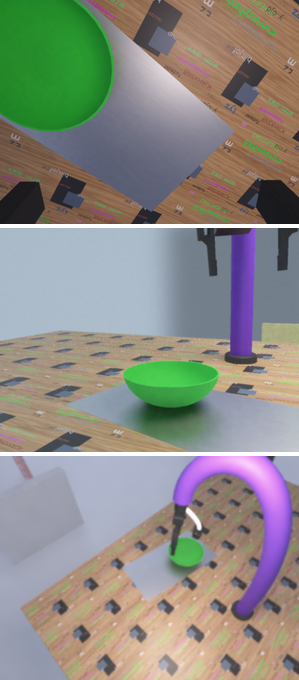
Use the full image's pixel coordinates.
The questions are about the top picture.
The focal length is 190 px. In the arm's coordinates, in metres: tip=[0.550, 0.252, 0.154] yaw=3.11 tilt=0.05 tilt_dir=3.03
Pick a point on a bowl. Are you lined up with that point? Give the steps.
Bowl: pixel (52, 64)
Spot straight below the gripper: (141, 91)
Offset right in the image ≈ -0.131 m
Offset up in the image ≈ 0.044 m
Image right, in the arm's axes = (cos(yaw), sin(yaw)) = (cos(3.11), sin(3.11)) = (-1.000, 0.032)
Image up, in the arm's axes = (-sin(yaw), cos(yaw)) = (-0.032, -1.000)
Move = offset right * image right + offset up * image up = -0.131 * (-1.000, 0.032) + 0.044 * (-0.032, -1.000) = (0.130, -0.048) m
Goal = tip + move = (0.550, 0.252) + (0.130, -0.048) = (0.680, 0.204) m
Length of the move = sqrt(0.130^2 + (-0.048)^2) = 0.139 m
Lined up (within 0.02 m)? 0.139 >= 0.02, so no
